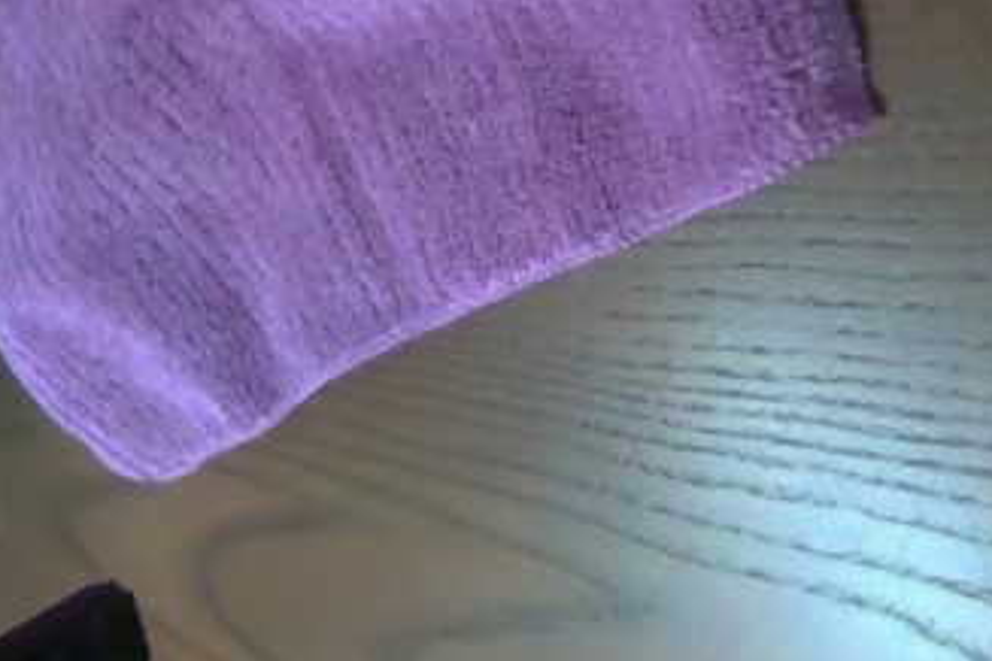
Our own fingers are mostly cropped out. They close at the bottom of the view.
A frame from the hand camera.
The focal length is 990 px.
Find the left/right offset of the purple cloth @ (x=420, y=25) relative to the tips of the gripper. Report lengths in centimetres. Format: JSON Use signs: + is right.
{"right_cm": -3.3}
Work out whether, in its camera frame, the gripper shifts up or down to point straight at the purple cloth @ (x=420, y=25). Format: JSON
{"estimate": "up"}
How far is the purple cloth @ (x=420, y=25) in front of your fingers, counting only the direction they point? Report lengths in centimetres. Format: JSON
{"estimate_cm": 15.4}
